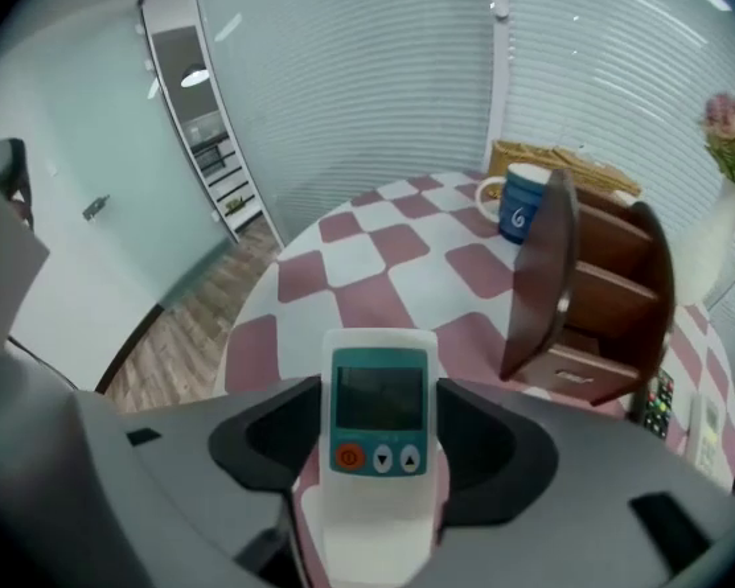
* **distance from camera to the surface at (336, 309):** 21.0 cm
* **the white remote control located at (377, 402) range from camera:** 8.5 cm
* **farther target (the surface at (505, 193), the surface at (460, 197)):** The surface at (460, 197)
* **the surface at (460, 197) ↔ the white remote control located at (377, 402) distance:** 37.5 cm
* **the surface at (324, 245) z-depth:** 28.7 cm
* **the surface at (245, 134) or the surface at (547, 227) nearer camera:** The surface at (547, 227)
